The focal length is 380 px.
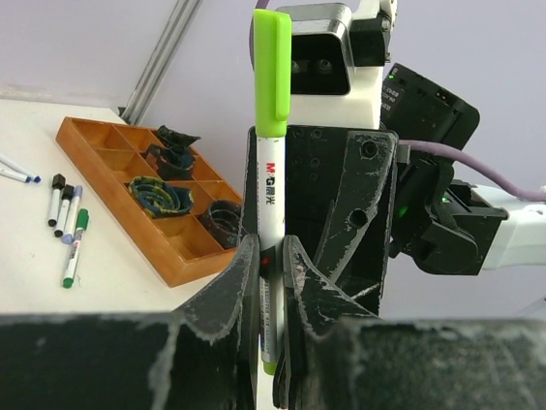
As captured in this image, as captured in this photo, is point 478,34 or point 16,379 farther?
point 478,34

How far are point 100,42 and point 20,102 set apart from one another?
7.29 inches

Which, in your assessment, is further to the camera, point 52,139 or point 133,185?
point 52,139

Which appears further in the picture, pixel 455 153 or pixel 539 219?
pixel 539 219

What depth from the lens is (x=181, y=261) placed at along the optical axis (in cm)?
51.6

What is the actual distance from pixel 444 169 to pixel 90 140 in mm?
624

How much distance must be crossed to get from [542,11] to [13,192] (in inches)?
32.57

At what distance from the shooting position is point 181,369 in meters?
0.04

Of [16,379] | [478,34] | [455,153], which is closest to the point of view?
[16,379]

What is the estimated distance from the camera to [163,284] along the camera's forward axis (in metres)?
0.53

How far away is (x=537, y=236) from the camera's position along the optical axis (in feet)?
0.98

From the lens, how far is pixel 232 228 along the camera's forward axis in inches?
24.91

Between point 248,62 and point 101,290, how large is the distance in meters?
0.54

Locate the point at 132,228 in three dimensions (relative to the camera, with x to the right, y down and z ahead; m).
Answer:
(-0.207, 0.034, 0.559)

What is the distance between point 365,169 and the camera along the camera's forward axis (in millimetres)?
175

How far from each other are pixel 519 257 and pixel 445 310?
0.45 meters

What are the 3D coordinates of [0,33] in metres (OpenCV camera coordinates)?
(-0.426, -0.268, 0.582)

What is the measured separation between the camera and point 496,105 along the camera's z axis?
2.045 feet

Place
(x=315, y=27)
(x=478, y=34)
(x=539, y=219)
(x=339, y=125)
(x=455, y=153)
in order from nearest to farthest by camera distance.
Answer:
1. (x=315, y=27)
2. (x=339, y=125)
3. (x=455, y=153)
4. (x=539, y=219)
5. (x=478, y=34)

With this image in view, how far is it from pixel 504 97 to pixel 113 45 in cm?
74.0

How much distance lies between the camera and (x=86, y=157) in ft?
1.97

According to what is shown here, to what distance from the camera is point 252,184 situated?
0.19 m

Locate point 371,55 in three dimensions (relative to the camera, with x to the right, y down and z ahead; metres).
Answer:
(0.048, -0.074, 0.183)
